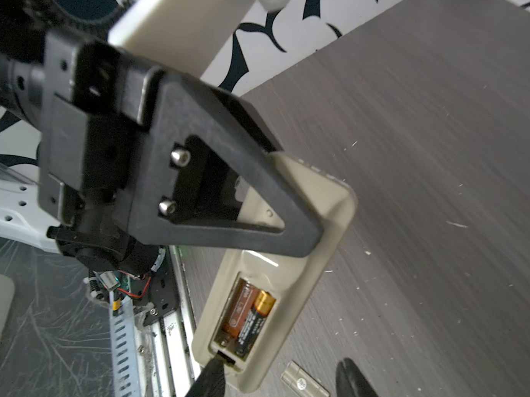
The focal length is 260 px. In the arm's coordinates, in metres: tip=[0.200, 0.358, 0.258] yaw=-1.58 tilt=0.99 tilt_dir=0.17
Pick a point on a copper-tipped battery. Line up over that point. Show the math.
Copper-tipped battery: at (263, 303)
Where the gripper would land: (334, 373)
Offset right in the image: about -0.014 m
Offset up in the image: about 0.029 m
Image right, in the arm's axes = (cos(yaw), sin(yaw)) = (cos(-1.58), sin(-1.58)) = (-0.009, -1.000)
Image up, in the arm's axes = (-sin(yaw), cos(yaw)) = (1.000, -0.009)
Move = offset right * image right + offset up * image up = -0.014 * (-0.009, -1.000) + 0.029 * (1.000, -0.009) = (0.029, 0.014) m
Target = tip + move = (0.200, 0.358) + (0.029, 0.014) = (0.229, 0.372) m
Length of the move = sqrt(0.029^2 + 0.014^2) = 0.032 m
Lined up to begin with (within 0.02 m)? 0.032 >= 0.02, so no
